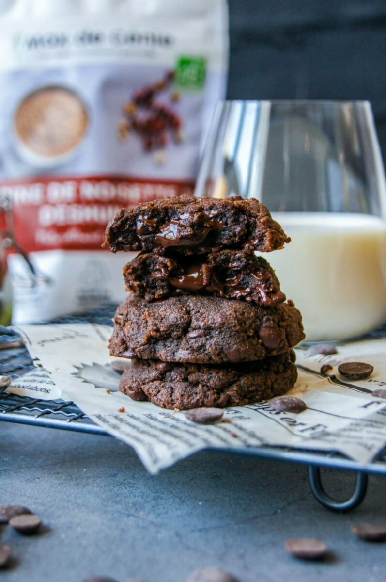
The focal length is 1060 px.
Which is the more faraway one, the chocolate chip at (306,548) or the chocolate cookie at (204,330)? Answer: I think the chocolate cookie.
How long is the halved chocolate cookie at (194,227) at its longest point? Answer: Roughly 0.072 meters at its longest.
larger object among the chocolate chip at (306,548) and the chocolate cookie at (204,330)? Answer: Probably the chocolate cookie.
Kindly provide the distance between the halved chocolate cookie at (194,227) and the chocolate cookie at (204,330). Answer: Around 0.043 meters.
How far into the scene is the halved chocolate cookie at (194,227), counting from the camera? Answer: Approximately 0.435 meters.
